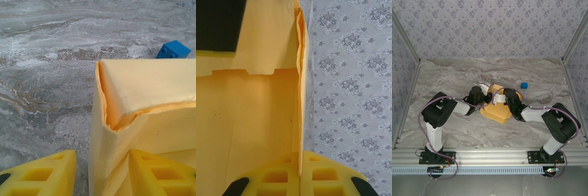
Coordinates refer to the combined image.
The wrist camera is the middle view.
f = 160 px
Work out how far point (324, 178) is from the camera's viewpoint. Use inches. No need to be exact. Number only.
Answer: 3
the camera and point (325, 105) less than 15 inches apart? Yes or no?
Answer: No.
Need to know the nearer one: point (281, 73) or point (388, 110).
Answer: point (281, 73)
